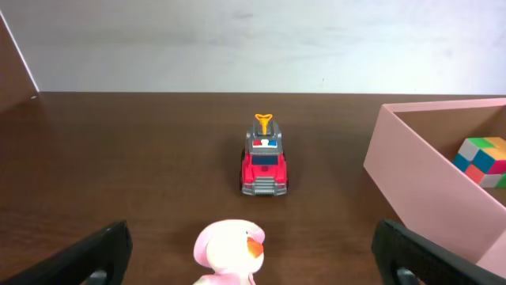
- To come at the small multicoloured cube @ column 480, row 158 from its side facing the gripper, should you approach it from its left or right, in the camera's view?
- Left
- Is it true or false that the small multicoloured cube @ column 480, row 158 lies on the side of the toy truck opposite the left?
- True
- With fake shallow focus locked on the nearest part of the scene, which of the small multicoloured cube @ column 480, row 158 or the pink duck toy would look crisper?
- The pink duck toy
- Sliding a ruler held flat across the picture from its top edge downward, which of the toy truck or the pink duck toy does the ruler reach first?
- The toy truck
